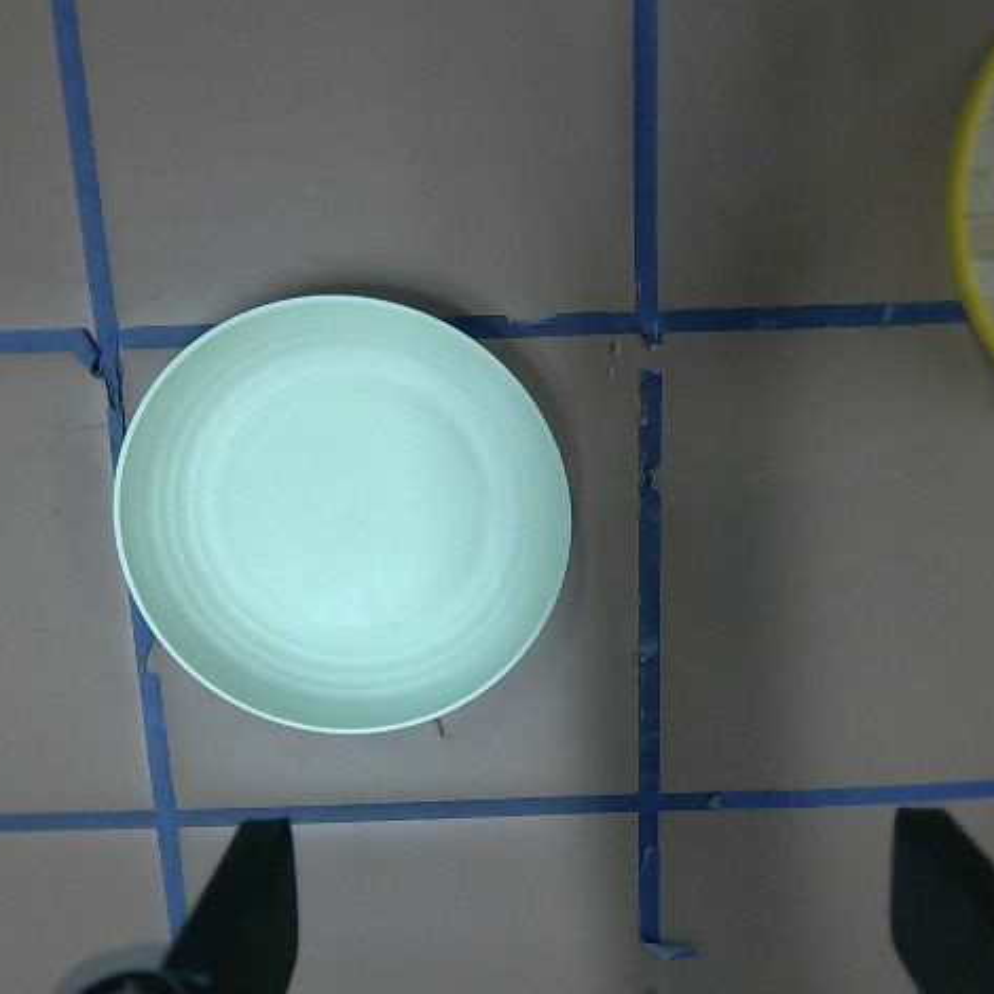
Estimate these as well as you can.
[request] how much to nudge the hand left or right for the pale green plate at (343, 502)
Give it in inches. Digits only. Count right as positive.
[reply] -3.6
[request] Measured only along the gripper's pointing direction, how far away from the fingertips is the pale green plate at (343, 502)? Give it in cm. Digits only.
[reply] 29.2
